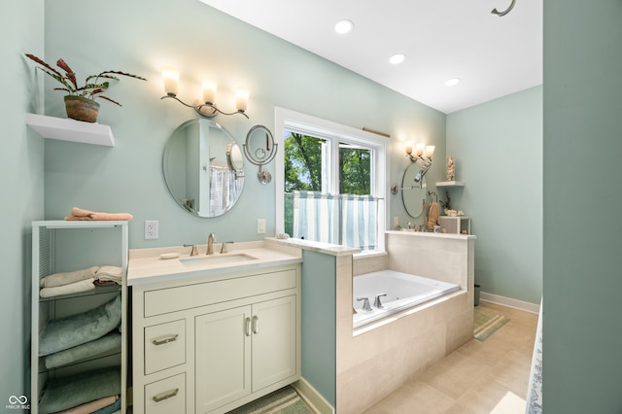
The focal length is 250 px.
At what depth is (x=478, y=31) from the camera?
2209 millimetres

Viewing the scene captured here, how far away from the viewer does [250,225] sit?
7.05 feet

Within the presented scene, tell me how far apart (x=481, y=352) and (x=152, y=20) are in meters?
3.76

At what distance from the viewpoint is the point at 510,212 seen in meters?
3.42

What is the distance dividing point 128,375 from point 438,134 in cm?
447

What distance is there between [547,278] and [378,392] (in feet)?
5.38

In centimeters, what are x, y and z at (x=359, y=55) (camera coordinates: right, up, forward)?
(48, 152, 256)

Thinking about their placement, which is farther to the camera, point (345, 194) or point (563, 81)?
point (345, 194)

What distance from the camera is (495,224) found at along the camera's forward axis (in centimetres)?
356

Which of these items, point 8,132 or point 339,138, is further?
point 339,138

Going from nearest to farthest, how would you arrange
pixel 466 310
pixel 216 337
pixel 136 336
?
pixel 136 336
pixel 216 337
pixel 466 310

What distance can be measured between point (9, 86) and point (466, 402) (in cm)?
296

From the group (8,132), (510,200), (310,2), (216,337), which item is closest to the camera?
(8,132)

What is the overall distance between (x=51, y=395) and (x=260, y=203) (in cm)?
160

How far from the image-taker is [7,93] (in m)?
1.01

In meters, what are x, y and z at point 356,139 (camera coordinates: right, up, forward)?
(0.53, 0.79, 2.95)

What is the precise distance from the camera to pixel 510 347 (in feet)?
7.84

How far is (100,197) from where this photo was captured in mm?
1578

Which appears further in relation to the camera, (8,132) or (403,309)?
(403,309)

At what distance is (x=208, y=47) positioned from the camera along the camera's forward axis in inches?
77.4

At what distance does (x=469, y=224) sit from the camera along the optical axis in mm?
3789

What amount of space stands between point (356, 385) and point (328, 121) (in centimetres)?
224

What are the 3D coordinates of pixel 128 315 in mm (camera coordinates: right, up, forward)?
(-1077, -641, 1501)
